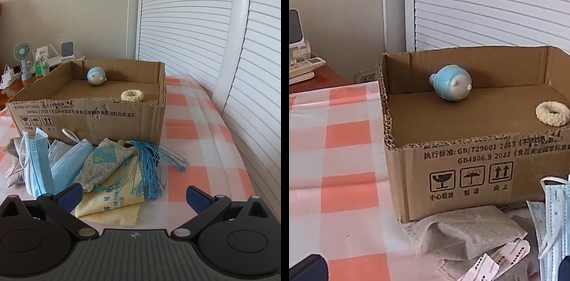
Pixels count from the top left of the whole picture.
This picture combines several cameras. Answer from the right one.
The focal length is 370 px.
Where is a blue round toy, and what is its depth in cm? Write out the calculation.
Position in the image: (451, 83)
Opposite edges: (441, 67), (462, 99)
Size in the image = √((462 − 441)² + (99 − 67)²) = 38 px
Actual size ≈ 4.9 cm
Depth = focal length × actual size ÷ size in the image = 370 × 4.9 ÷ 38 = 47.7 cm
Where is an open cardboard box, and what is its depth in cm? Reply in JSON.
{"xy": [517, 167], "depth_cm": 30.1}
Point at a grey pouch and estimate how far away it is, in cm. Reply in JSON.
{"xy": [472, 235], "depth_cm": 26.7}
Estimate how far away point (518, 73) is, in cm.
52.1
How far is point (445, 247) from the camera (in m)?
0.264
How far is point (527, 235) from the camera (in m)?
0.270
